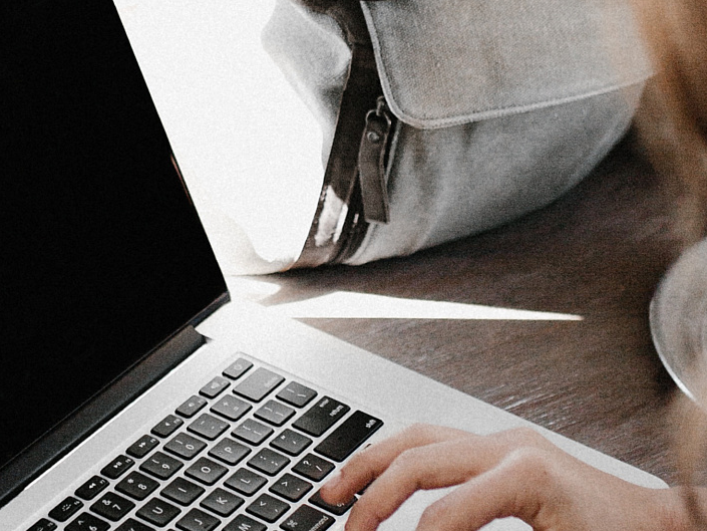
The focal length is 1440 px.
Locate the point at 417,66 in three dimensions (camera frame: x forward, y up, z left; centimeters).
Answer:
(80, 11, -3)

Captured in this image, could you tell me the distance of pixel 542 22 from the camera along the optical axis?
2.74 feet

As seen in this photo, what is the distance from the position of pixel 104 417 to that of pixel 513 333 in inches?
9.9

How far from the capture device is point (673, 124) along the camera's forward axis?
56 centimetres

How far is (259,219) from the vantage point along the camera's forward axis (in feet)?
2.79

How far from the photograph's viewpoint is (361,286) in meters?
0.86

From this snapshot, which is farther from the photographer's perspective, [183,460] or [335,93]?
[335,93]

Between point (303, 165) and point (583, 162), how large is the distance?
0.20 m

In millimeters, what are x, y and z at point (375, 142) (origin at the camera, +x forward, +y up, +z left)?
(826, 70, -12)

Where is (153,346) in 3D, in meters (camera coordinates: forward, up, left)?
(0.72, -0.04, 0.10)

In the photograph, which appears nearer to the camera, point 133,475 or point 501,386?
point 133,475

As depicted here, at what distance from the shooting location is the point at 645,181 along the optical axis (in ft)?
3.25

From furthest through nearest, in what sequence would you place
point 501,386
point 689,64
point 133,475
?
point 501,386 > point 133,475 > point 689,64

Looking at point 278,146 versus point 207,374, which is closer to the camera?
point 207,374

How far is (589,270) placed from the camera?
892 mm

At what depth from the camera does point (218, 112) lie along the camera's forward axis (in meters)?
0.87

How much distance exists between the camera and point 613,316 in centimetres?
85

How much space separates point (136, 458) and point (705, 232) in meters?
0.42

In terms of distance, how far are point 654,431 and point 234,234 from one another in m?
0.27

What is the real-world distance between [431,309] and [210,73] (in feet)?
0.65

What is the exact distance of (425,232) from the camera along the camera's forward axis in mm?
870

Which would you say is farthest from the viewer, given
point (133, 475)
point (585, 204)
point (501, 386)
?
point (585, 204)

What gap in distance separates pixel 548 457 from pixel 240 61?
33 centimetres
